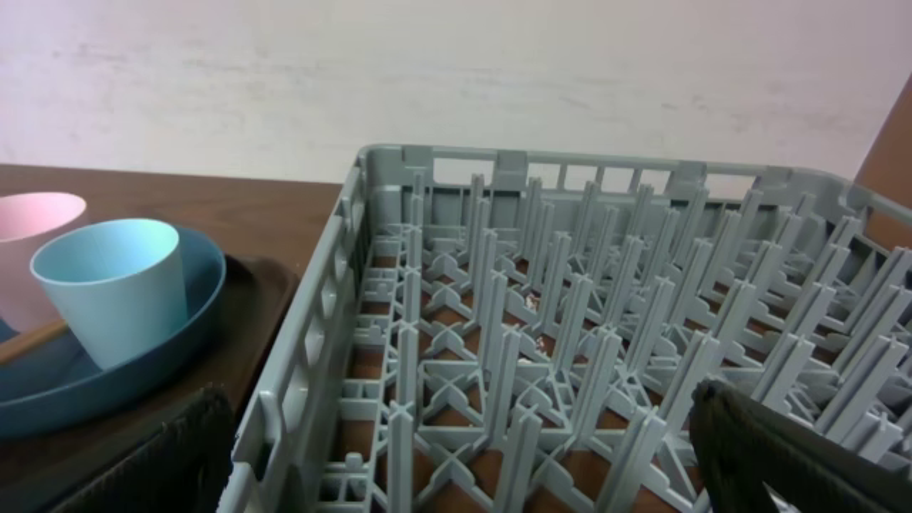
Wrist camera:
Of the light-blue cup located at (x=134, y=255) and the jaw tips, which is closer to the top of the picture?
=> the light-blue cup located at (x=134, y=255)
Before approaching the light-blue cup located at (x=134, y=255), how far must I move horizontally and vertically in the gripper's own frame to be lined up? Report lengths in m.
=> 0.214 metres to the left; 0.057 metres down
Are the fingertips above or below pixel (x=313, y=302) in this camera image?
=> below
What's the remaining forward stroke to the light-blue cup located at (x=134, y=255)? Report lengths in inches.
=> 8.1 inches
